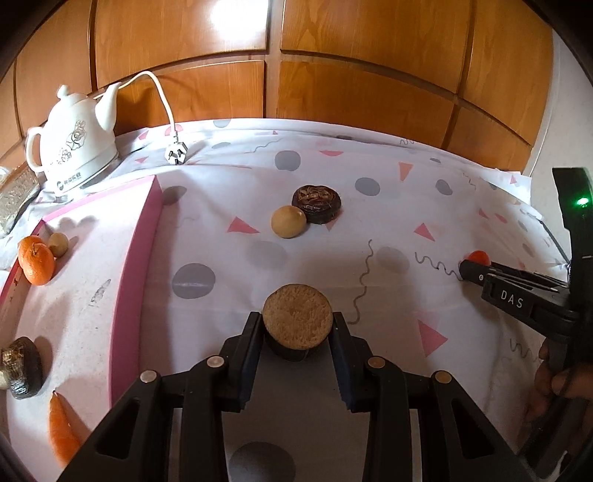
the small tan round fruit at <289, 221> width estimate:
2.7 centimeters.
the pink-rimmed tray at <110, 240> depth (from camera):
15.5 centimeters.
